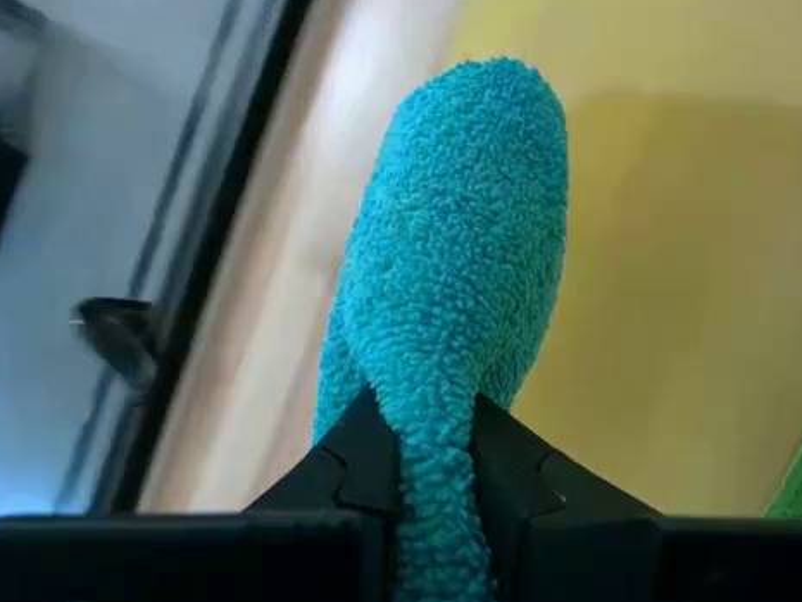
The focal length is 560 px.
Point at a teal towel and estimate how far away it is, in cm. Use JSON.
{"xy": [459, 252], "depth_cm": 9.9}
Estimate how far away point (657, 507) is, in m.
0.170
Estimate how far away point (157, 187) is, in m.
1.682
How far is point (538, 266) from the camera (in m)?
0.109
